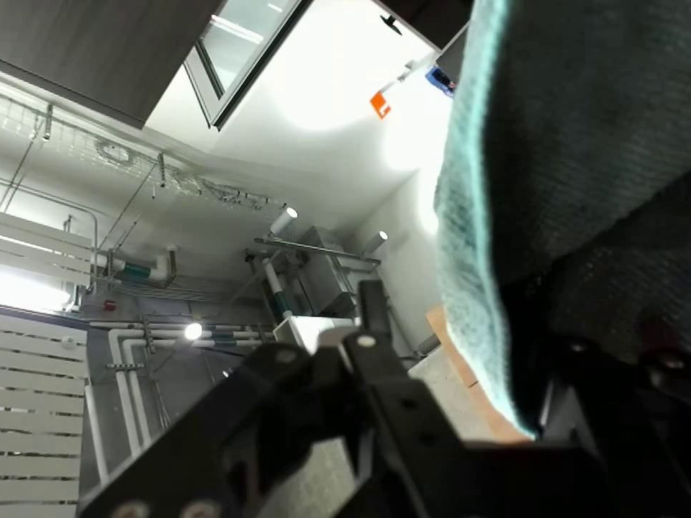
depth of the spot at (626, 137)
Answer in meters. The camera is 0.114 meters from the spot at (626, 137).
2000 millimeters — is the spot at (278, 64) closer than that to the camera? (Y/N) N
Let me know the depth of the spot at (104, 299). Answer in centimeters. The camera is 429.9 centimeters from the spot at (104, 299).
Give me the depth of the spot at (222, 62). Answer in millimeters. Looks like 4177 millimeters.
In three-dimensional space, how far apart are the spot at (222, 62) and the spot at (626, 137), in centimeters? Somewhere around 446.3 centimeters.
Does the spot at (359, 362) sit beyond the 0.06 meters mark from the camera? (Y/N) Y
